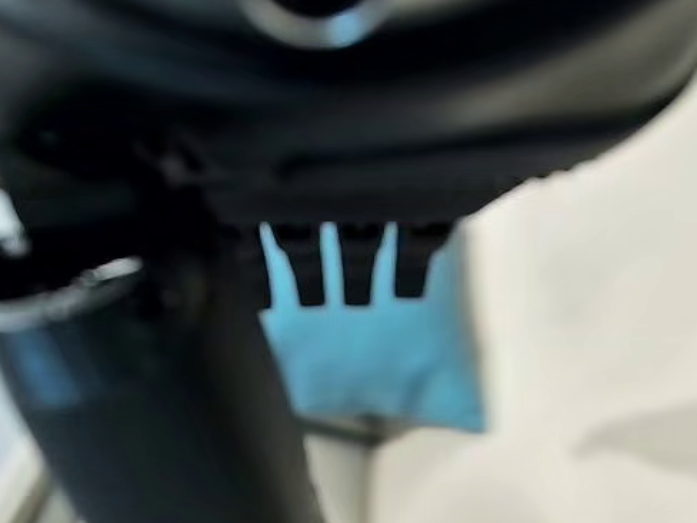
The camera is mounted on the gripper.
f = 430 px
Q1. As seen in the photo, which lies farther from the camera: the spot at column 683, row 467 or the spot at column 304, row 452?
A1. spot at column 683, row 467

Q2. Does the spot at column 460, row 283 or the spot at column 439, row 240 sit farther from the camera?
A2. spot at column 460, row 283

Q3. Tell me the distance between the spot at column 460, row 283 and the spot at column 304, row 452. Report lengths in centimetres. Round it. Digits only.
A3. 41

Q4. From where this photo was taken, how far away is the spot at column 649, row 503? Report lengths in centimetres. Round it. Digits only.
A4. 24

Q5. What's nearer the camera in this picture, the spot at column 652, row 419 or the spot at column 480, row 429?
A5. spot at column 652, row 419

